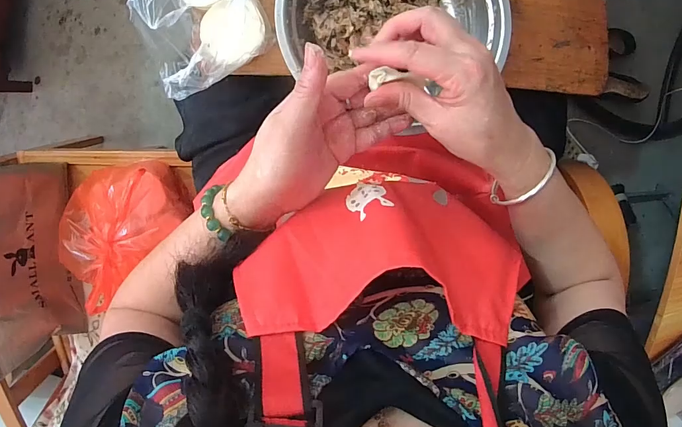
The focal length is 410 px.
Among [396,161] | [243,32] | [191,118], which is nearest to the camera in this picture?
[243,32]

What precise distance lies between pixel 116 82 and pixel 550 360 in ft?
3.820

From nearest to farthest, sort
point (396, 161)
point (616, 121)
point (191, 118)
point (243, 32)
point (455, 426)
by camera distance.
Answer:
point (455, 426) < point (243, 32) < point (396, 161) < point (191, 118) < point (616, 121)

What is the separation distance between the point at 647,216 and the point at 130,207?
1.561m

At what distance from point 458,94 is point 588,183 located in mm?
423

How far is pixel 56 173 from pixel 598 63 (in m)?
0.897

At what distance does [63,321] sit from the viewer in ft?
1.963

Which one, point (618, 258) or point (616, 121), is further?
point (616, 121)

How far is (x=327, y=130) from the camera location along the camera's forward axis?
30.7cm

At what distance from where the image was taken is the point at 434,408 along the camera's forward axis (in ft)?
0.686

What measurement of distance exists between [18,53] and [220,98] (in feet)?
3.379

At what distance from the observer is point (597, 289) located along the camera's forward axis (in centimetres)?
33.0

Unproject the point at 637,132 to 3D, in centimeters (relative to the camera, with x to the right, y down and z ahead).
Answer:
(95.3, -20.9, 103.4)

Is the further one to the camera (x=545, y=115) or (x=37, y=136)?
(x=37, y=136)

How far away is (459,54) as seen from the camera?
0.793 ft

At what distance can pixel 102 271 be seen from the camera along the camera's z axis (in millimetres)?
529

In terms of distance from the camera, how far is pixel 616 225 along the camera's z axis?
1.666ft

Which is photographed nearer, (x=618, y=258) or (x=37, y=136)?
(x=618, y=258)

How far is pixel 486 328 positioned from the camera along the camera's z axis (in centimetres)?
24.4

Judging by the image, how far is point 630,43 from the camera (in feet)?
3.226

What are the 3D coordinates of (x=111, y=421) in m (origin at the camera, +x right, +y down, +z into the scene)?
(-0.127, 0.127, 0.186)

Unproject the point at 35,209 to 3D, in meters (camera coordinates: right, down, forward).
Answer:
(-0.517, 0.018, 0.554)

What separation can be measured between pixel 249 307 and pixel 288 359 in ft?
0.149
